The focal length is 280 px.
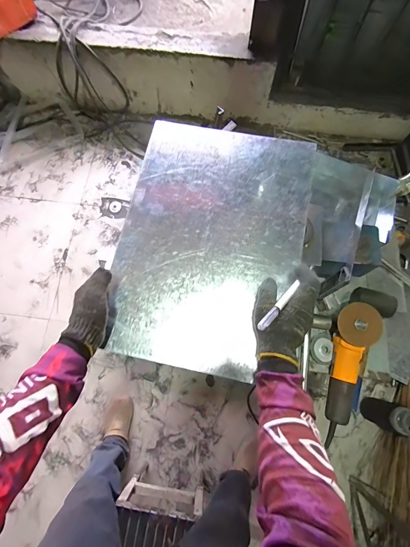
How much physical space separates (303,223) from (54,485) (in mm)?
1329

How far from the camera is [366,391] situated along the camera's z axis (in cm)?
123.3

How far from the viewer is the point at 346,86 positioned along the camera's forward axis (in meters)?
1.336

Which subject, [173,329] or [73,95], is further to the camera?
[73,95]

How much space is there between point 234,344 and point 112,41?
1.449 m

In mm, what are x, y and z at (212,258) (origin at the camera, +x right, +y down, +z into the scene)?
(14, -28, 555)

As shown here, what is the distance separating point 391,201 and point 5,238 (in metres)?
1.660

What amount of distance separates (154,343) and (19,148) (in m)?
1.565

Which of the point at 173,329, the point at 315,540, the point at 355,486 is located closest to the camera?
the point at 315,540

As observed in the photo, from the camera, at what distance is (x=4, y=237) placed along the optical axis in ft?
4.727

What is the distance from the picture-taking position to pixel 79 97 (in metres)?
1.475

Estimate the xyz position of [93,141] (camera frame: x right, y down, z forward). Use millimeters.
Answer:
(-612, -722, 1563)

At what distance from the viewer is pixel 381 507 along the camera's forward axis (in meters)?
0.994

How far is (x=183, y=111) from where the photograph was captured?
1.535 metres

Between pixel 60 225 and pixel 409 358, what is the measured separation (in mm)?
1739

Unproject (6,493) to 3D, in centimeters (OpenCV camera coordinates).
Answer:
(-22.0, 24.3, 31.5)

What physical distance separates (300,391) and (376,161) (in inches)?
62.43

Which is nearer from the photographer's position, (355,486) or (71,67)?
(355,486)

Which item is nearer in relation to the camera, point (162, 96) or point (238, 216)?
point (238, 216)

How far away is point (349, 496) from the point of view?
1.093 m

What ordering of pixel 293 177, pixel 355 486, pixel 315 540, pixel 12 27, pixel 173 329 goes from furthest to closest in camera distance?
1. pixel 12 27
2. pixel 355 486
3. pixel 293 177
4. pixel 173 329
5. pixel 315 540

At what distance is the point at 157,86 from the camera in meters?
1.443

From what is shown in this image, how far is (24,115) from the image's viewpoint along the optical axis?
161.2cm
